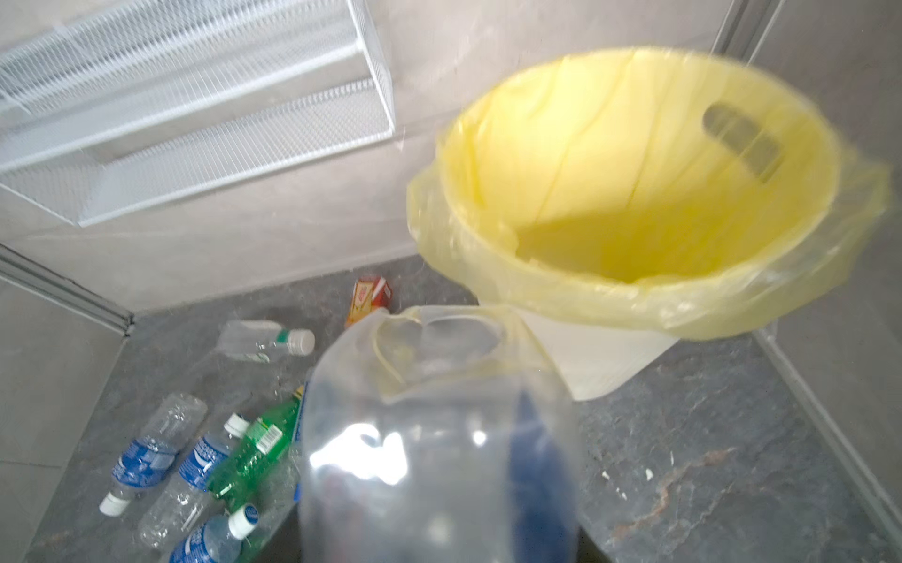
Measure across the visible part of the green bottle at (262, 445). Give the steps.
Real size ≈ 5.8 cm
Edge pixels: (246, 432), (279, 459)
Size in the image = sqrt((279 - 246)^2 + (459 - 432)^2) = 43 px
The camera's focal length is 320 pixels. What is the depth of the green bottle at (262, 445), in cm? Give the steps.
Depth = focal length * real size / size in the image = 320 * 5.8 / 43 = 43.2 cm
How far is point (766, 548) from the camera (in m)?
0.319
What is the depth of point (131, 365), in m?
0.646
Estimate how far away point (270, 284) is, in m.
0.674
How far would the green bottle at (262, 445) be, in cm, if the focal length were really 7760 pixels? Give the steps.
Depth = focal length * real size / size in the image = 7760 * 5.8 / 43 = 1046.7 cm
